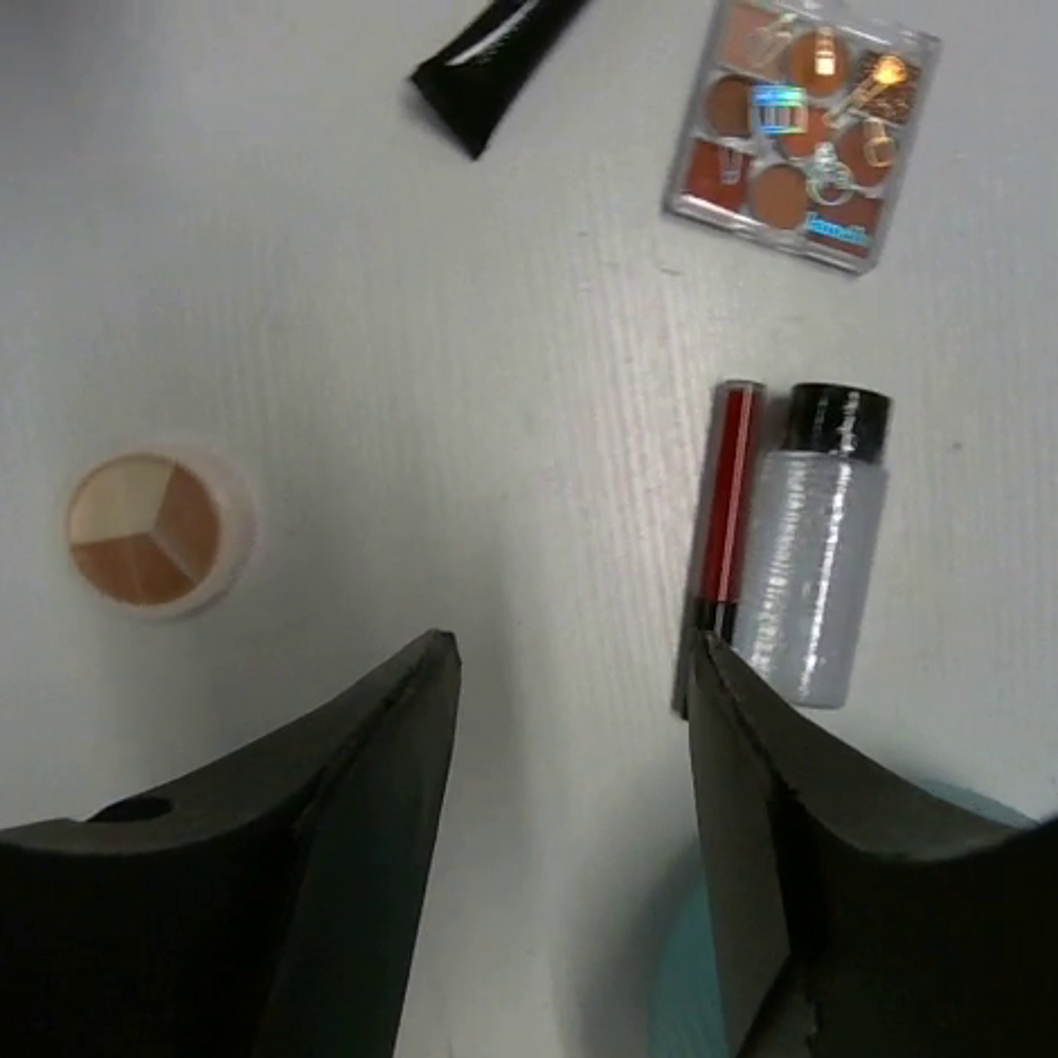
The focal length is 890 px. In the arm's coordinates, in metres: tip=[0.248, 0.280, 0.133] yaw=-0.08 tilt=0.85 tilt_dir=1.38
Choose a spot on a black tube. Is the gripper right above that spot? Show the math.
Black tube: pixel (469, 84)
Spot straight below the gripper: (536, 590)
Offset right in the image: about -0.021 m
Offset up in the image: about 0.141 m
Image right, in the arm's axes = (cos(yaw), sin(yaw)) = (cos(-0.08), sin(-0.08)) = (0.997, -0.080)
Image up, in the arm's axes = (-sin(yaw), cos(yaw)) = (0.080, 0.997)
Move = offset right * image right + offset up * image up = -0.021 * (0.997, -0.080) + 0.141 * (0.080, 0.997) = (-0.010, 0.142) m
Target = tip + move = (0.248, 0.280) + (-0.010, 0.142) = (0.238, 0.422) m
Length of the move = sqrt((-0.010)^2 + 0.142^2) = 0.142 m
Lined up (within 0.02 m)? 0.142 >= 0.02, so no
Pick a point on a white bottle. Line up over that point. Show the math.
White bottle: pixel (820, 494)
Spot straight below the gripper: (536, 590)
Offset right in the image: about 0.077 m
Offset up in the image: about 0.029 m
Image right, in the arm's axes = (cos(yaw), sin(yaw)) = (cos(-0.08), sin(-0.08)) = (0.997, -0.080)
Image up, in the arm's axes = (-sin(yaw), cos(yaw)) = (0.080, 0.997)
Move = offset right * image right + offset up * image up = 0.077 * (0.997, -0.080) + 0.029 * (0.080, 0.997) = (0.079, 0.023) m
Target = tip + move = (0.248, 0.280) + (0.079, 0.023) = (0.327, 0.303) m
Length of the move = sqrt(0.079^2 + 0.023^2) = 0.082 m
Lined up before moving (within 0.02 m)? 0.082 >= 0.02, so no
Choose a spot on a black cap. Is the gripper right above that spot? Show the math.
Black cap: pixel (836, 417)
Spot straight below the gripper: (536, 590)
Offset right in the image: about 0.080 m
Offset up in the image: about 0.051 m
Image right, in the arm's axes = (cos(yaw), sin(yaw)) = (cos(-0.08), sin(-0.08)) = (0.997, -0.080)
Image up, in the arm's axes = (-sin(yaw), cos(yaw)) = (0.080, 0.997)
Move = offset right * image right + offset up * image up = 0.080 * (0.997, -0.080) + 0.051 * (0.080, 0.997) = (0.084, 0.044) m
Target = tip + move = (0.248, 0.280) + (0.084, 0.044) = (0.332, 0.324) m
Length of the move = sqrt(0.084^2 + 0.044^2) = 0.095 m
Lined up (within 0.02 m)? 0.095 >= 0.02, so no
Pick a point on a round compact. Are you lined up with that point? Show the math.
Round compact: pixel (160, 518)
Spot straight below the gripper: (536, 590)
Offset right in the image: about -0.104 m
Offset up in the image: about 0.021 m
Image right, in the arm's axes = (cos(yaw), sin(yaw)) = (cos(-0.08), sin(-0.08)) = (0.997, -0.080)
Image up, in the arm's axes = (-sin(yaw), cos(yaw)) = (0.080, 0.997)
Move = offset right * image right + offset up * image up = -0.104 * (0.997, -0.080) + 0.021 * (0.080, 0.997) = (-0.102, 0.029) m
Target = tip + move = (0.248, 0.280) + (-0.102, 0.029) = (0.146, 0.309) m
Length of the move = sqrt((-0.102)^2 + 0.029^2) = 0.106 m
Lined up (within 0.02 m)? 0.106 >= 0.02, so no
